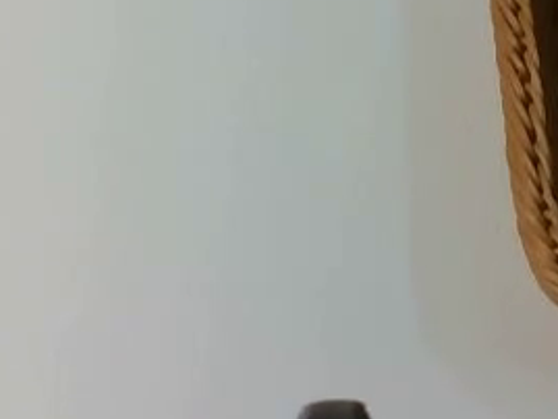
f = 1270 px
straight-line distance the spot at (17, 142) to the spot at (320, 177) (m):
0.122
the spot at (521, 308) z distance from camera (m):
0.464
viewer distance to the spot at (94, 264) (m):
0.479
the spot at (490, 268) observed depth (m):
0.475
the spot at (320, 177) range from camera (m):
0.502
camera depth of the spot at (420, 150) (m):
0.510
